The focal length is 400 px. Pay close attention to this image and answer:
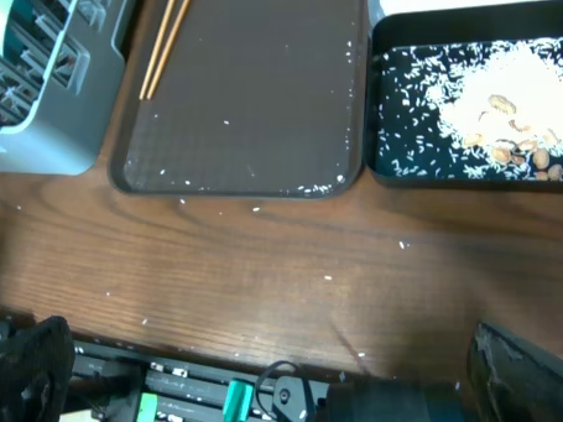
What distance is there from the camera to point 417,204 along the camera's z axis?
382 mm

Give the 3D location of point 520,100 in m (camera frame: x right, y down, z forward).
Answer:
(0.226, -0.105, 0.387)

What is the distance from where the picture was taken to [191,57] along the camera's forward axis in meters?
0.515

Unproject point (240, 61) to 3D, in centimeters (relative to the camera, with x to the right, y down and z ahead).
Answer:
(-5.1, -18.5, 49.1)

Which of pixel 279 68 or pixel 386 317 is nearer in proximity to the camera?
pixel 386 317

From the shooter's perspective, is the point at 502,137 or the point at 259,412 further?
the point at 502,137

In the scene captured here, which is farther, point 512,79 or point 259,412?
point 512,79

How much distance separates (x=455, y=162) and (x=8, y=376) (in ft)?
1.266

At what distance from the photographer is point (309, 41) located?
0.475m

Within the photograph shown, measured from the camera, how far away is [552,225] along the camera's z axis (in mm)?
348

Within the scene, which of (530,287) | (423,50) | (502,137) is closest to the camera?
(530,287)

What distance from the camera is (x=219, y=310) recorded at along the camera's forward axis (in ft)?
1.298

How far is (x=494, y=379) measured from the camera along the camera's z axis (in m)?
0.086

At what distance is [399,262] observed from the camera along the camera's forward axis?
0.369 meters

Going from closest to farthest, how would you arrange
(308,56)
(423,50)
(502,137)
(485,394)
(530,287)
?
(485,394) → (530,287) → (502,137) → (423,50) → (308,56)

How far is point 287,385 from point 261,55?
370 millimetres

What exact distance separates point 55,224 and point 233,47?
31.3 centimetres

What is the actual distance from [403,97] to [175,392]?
370mm

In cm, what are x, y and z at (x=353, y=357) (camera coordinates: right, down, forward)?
(6.2, 12.7, 35.3)

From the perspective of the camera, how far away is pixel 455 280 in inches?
13.89

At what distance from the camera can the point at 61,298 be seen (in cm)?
44.5

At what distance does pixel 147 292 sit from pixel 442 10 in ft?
1.373

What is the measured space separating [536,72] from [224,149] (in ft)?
1.059
